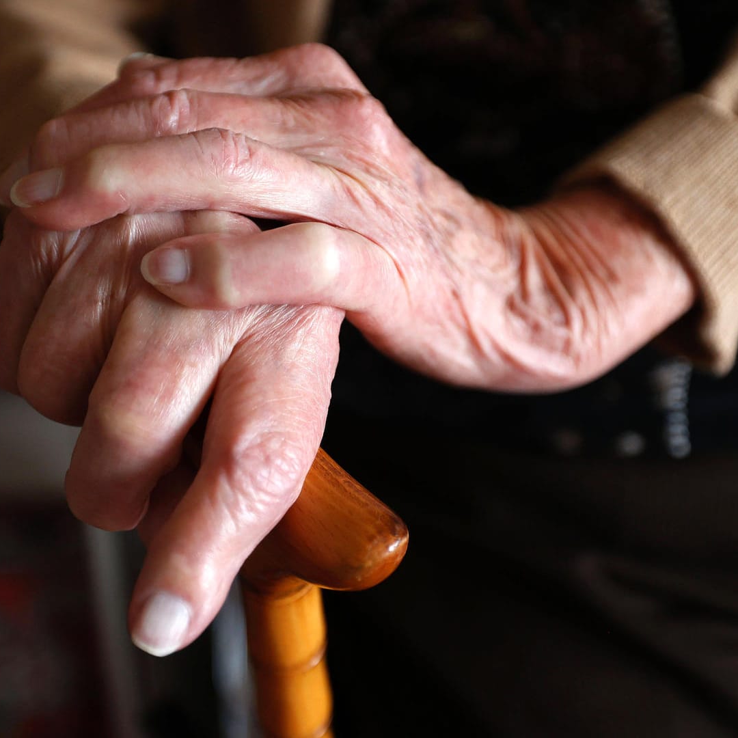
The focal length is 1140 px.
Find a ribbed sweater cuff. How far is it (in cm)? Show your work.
Pixel: (713, 213)
Opposite edges: (670, 102), (733, 360)
Apparent size = √((733 - 670)² + (360 - 102)²) = 266 px
Actual size ≈ 7.5 cm
Depth = focal length · actual size / apparent size = 1140 · 7.5 / 266 = 32.1 cm
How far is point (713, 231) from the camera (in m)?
0.32
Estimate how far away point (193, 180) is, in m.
0.24
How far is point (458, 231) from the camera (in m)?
0.30
